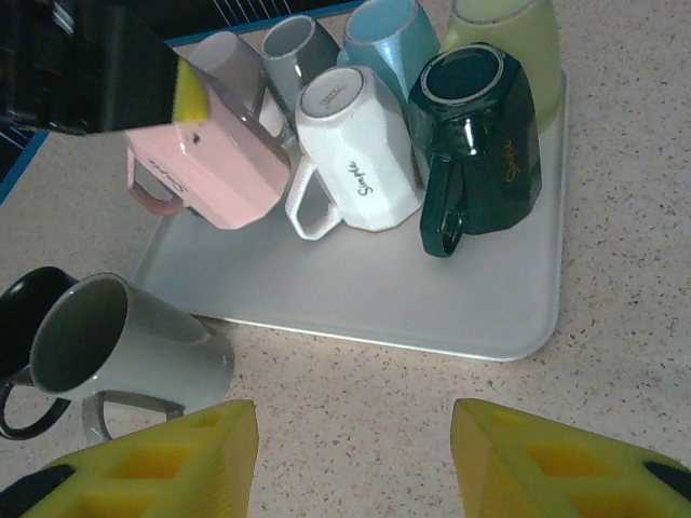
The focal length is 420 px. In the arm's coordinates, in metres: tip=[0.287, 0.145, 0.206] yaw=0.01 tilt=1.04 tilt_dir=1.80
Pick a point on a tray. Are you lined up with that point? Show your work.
Tray: pixel (432, 313)
Where the gripper would land if lowered vertically: (466, 478)
Error right in the picture ≈ -0.008 m
Error up in the picture ≈ 0.105 m
Picture right, in the arm's axes = (cos(yaw), sin(yaw)) = (cos(0.01), sin(0.01)) = (1.000, 0.010)
Picture up, in the arm's axes = (-sin(yaw), cos(yaw)) = (-0.010, 1.000)
Move = error right × picture right + error up × picture up = -0.008 × (1.000, 0.010) + 0.105 × (-0.010, 1.000) = (-0.009, 0.105) m
Target = tip + move = (0.287, 0.145) + (-0.009, 0.105) = (0.278, 0.250) m
Length of the move = √((-0.009)² + 0.105²) = 0.105 m
Lined up (within 0.02 m)? 0.105 ≥ 0.02, so no
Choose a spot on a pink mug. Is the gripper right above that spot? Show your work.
Pink mug: pixel (211, 162)
Where the gripper would land if lowered vertically: (466, 478)
Error right in the picture ≈ -0.115 m
Error up in the picture ≈ 0.172 m
Picture right, in the arm's axes = (cos(yaw), sin(yaw)) = (cos(0.01), sin(0.01)) = (1.000, 0.010)
Picture up, in the arm's axes = (-sin(yaw), cos(yaw)) = (-0.010, 1.000)
Move = error right × picture right + error up × picture up = -0.115 × (1.000, 0.010) + 0.172 × (-0.010, 1.000) = (-0.117, 0.171) m
Target = tip + move = (0.287, 0.145) + (-0.117, 0.171) = (0.170, 0.316) m
Length of the move = √((-0.117)² + 0.171²) = 0.207 m
Lined up (within 0.02 m)? 0.207 ≥ 0.02, so no
